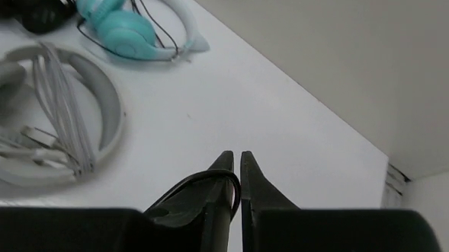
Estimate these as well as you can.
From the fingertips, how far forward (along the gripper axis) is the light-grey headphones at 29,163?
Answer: 9.3 cm
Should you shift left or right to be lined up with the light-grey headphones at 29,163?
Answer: left
